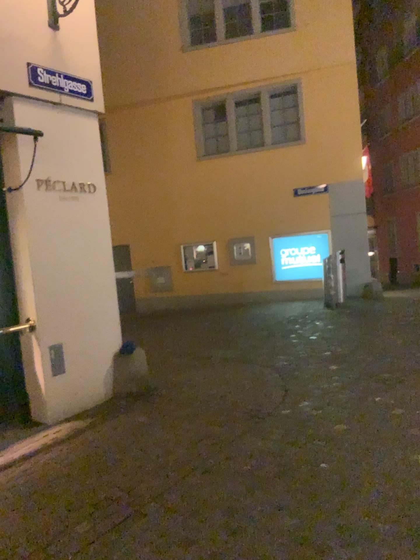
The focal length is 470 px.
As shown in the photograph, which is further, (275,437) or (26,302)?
(26,302)

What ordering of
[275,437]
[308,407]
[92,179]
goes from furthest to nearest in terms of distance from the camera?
[92,179], [308,407], [275,437]

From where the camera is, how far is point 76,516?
2.83 meters

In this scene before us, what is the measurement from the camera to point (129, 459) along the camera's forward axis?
350 cm

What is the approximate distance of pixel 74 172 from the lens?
4750 mm

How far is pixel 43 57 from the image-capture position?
4457mm

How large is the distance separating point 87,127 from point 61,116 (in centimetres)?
33

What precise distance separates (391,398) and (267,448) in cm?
142

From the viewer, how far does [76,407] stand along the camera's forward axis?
465 centimetres

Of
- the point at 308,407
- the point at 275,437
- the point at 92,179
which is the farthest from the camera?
the point at 92,179

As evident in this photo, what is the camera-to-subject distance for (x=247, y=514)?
2637 mm

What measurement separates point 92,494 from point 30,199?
2.68 meters

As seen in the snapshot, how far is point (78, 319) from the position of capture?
15.6 feet

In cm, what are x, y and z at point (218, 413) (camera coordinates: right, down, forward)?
(9, 127, 428)

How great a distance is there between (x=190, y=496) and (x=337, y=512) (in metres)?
0.88

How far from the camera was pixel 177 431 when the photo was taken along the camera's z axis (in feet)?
13.0

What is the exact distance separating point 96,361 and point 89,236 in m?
1.30

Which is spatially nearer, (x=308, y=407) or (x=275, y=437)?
(x=275, y=437)

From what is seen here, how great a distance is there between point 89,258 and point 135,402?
1.55 metres

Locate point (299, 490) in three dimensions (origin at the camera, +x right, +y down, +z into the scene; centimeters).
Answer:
(54, 130, 282)

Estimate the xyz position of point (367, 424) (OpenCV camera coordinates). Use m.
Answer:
(1.24, 1.17, 3.66)

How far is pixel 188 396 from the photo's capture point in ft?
15.9
